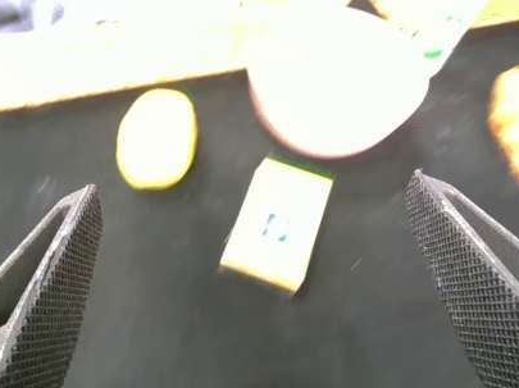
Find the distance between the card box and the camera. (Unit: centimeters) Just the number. 31.7
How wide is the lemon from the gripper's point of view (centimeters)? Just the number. 6.4
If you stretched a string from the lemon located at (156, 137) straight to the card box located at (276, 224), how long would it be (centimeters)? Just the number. 11.7
